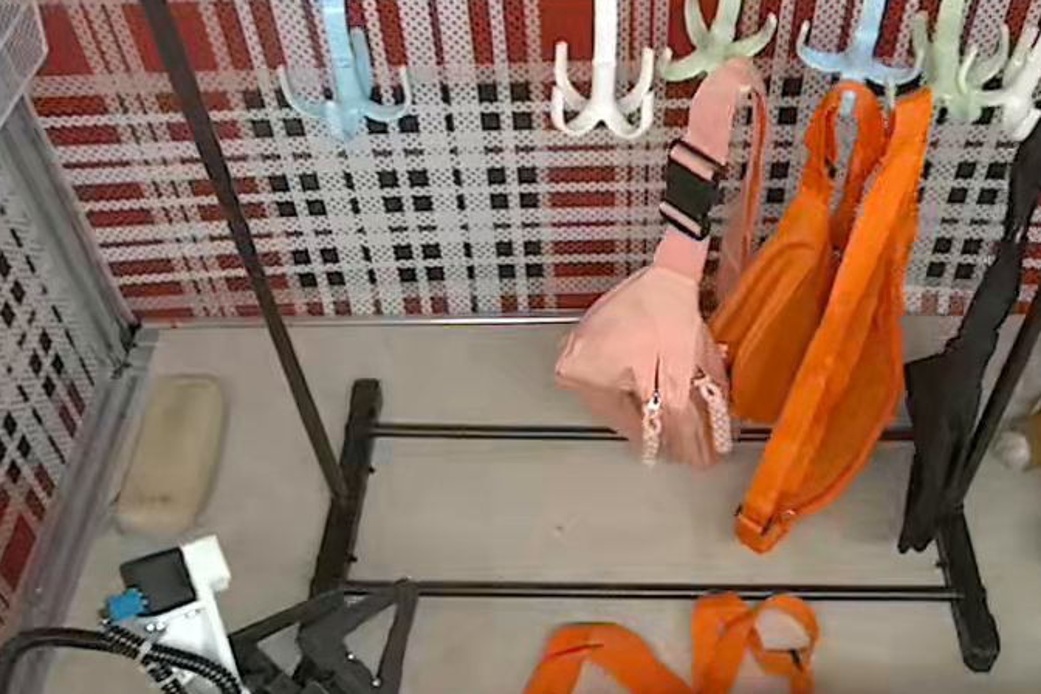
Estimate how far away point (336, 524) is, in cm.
106.2
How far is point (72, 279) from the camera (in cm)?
117.1
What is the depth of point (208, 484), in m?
1.088
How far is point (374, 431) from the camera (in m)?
1.126
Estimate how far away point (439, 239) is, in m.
1.217
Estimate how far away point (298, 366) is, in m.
0.927
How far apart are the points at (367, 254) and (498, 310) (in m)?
0.158
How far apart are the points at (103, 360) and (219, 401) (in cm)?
21.3
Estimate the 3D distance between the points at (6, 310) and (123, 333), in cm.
18.6
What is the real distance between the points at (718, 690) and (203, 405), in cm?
57.5
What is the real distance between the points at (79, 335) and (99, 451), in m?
0.151
